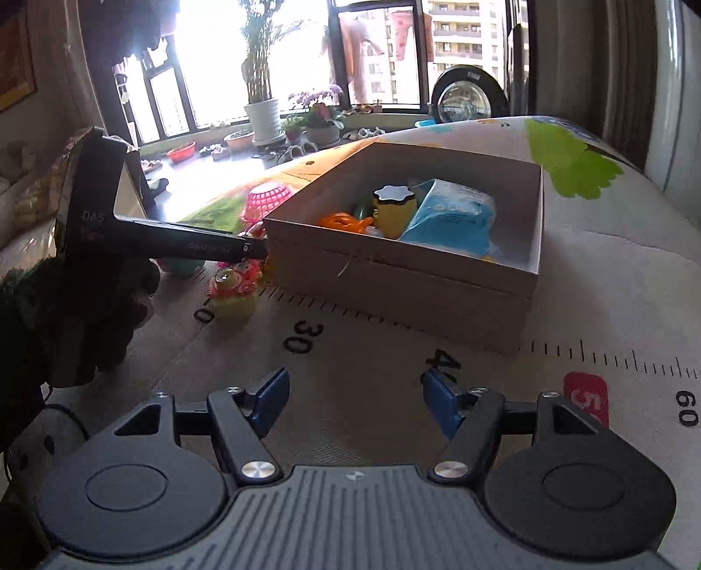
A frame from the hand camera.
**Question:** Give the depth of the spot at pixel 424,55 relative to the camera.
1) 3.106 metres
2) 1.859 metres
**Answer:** 2)

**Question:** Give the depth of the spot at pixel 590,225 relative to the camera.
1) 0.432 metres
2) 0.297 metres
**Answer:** 2)

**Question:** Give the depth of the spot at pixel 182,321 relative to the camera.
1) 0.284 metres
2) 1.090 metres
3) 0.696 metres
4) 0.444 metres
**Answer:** 1)

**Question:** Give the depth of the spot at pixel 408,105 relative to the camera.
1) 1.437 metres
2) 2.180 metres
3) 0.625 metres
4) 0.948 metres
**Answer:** 2)

